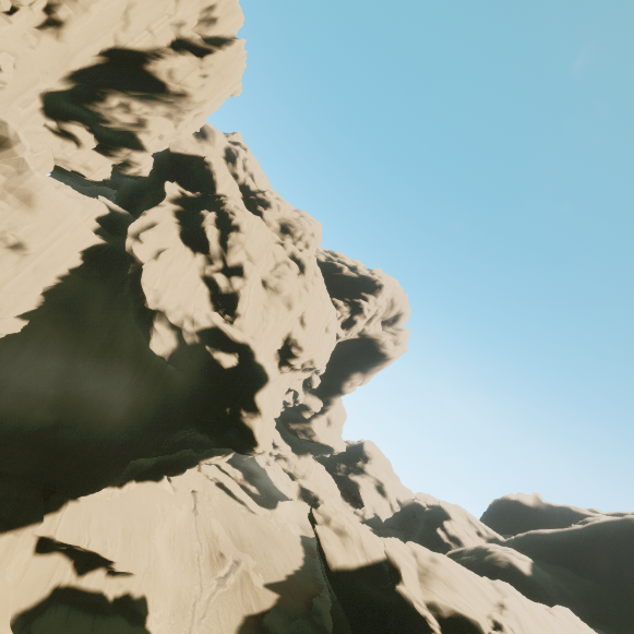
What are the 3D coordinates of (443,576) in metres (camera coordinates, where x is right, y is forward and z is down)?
(8.47, 23.52, 17.39)

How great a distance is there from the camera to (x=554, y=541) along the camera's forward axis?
49.1 metres

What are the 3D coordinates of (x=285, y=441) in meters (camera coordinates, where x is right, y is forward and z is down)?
(-6.70, 73.32, 26.07)

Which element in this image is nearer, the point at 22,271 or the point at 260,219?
the point at 22,271

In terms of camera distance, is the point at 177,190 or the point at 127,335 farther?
the point at 177,190

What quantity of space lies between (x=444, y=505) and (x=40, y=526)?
51709mm

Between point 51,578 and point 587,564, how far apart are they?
59349 mm

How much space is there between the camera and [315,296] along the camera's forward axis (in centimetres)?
4134

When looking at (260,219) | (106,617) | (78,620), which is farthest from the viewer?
(260,219)

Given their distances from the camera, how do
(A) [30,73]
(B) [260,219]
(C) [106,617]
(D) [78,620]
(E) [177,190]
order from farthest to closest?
(B) [260,219], (E) [177,190], (C) [106,617], (D) [78,620], (A) [30,73]

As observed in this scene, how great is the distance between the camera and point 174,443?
1205 inches

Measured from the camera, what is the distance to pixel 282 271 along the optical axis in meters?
39.9

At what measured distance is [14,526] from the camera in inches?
934

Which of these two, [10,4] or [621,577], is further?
[621,577]

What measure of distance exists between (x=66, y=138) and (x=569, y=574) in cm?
7321

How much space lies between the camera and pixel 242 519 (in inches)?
1998

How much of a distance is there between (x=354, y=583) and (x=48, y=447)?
74.7 feet

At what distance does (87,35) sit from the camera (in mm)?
22660

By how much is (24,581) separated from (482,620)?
2952 cm

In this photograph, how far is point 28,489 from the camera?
2532 cm

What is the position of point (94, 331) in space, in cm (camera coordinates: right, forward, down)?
(-1674, 2609, 105)

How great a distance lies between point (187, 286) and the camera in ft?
99.0

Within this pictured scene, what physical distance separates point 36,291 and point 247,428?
17009 mm
